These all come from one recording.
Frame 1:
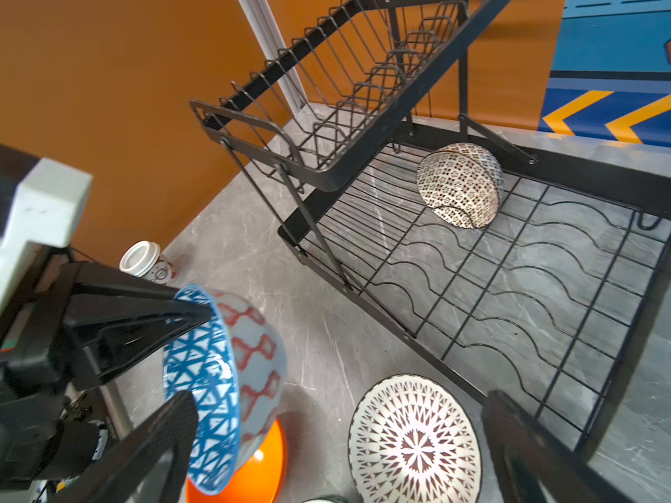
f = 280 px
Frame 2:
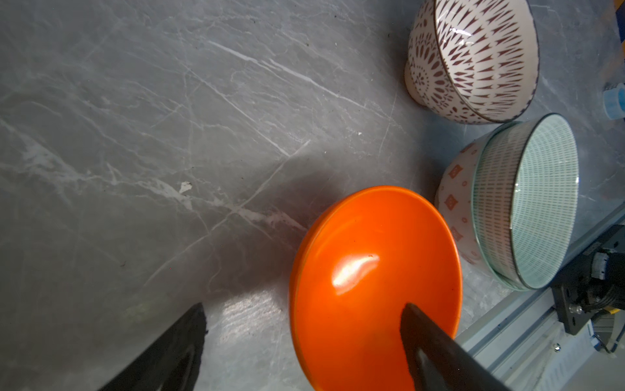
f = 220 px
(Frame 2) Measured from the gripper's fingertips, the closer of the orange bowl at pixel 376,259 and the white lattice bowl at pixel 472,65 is the orange bowl.
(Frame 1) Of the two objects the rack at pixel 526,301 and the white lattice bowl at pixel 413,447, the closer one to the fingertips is the white lattice bowl.
